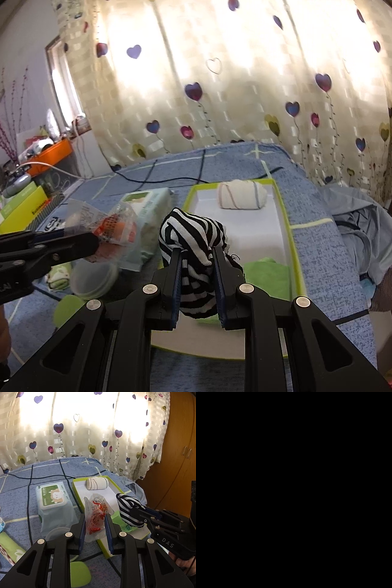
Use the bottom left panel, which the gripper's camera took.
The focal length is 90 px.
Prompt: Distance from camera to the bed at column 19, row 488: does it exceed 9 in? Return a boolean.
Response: True

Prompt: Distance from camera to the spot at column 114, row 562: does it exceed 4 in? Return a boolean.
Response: True

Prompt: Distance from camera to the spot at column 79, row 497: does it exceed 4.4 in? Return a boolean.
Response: True

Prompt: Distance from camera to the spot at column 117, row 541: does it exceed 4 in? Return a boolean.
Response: False

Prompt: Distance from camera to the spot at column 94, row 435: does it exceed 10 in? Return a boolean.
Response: True

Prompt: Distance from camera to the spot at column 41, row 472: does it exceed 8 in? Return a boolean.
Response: True

